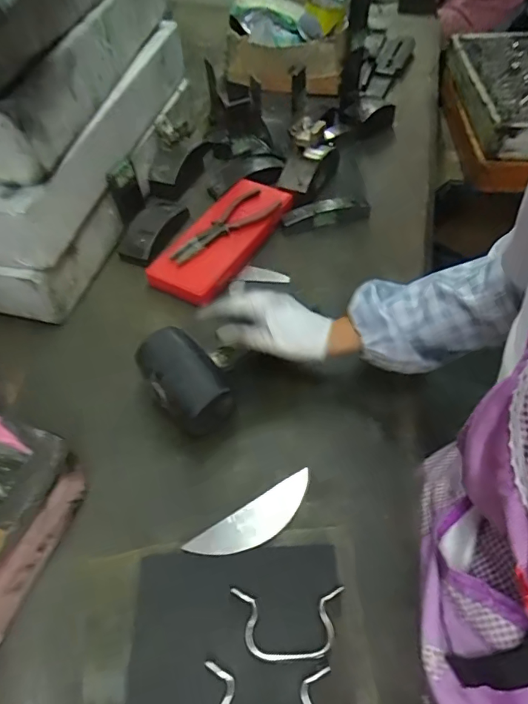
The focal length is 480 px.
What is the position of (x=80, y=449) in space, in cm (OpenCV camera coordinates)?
(-19.5, 10.4, 50.6)

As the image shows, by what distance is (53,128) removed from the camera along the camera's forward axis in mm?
528

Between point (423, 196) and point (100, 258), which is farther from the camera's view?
point (423, 196)

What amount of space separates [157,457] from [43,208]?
306mm

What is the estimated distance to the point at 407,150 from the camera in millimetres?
937

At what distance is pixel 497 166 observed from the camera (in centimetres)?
115.8

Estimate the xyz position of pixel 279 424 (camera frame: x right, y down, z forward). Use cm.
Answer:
(1.7, 8.1, 53.7)

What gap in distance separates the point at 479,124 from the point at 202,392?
1.092m

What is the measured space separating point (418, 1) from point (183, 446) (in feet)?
5.426

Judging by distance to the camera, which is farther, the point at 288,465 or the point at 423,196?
the point at 423,196

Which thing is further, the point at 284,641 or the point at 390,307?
the point at 390,307

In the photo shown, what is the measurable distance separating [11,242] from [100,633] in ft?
1.374

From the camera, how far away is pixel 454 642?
0.383m

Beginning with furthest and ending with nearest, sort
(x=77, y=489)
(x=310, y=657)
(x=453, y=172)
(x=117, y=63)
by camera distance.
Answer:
(x=453, y=172), (x=117, y=63), (x=77, y=489), (x=310, y=657)

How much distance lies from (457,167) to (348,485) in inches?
46.65

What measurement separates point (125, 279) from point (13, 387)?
215mm

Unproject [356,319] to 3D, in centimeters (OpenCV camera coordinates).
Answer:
(9.7, -3.4, 49.6)

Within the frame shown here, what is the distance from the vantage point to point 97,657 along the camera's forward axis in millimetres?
403

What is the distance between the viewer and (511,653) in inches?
13.48

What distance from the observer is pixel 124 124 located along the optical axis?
0.706 metres

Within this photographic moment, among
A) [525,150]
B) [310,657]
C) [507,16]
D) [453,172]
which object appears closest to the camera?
[310,657]

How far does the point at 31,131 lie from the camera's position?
0.493 metres

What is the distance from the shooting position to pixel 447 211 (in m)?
1.249
